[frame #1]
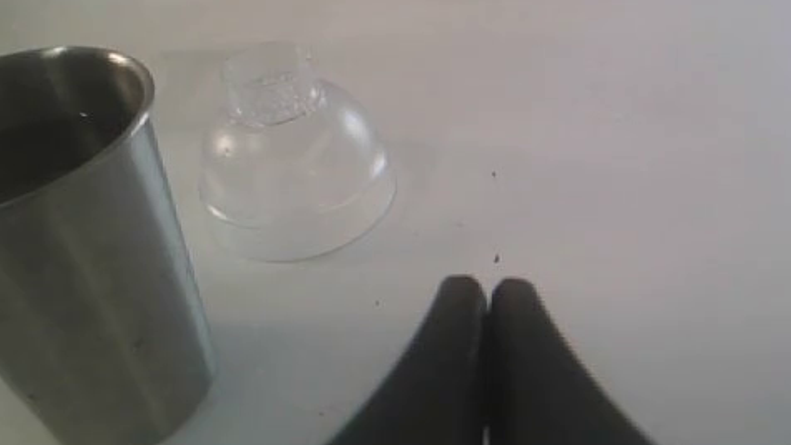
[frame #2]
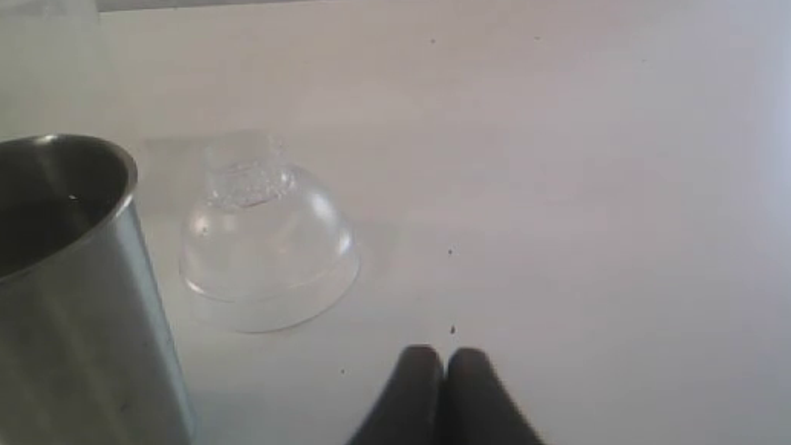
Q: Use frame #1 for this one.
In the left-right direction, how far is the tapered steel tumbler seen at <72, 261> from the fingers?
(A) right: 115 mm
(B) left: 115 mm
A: B
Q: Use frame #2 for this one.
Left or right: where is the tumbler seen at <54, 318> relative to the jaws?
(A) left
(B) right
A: A
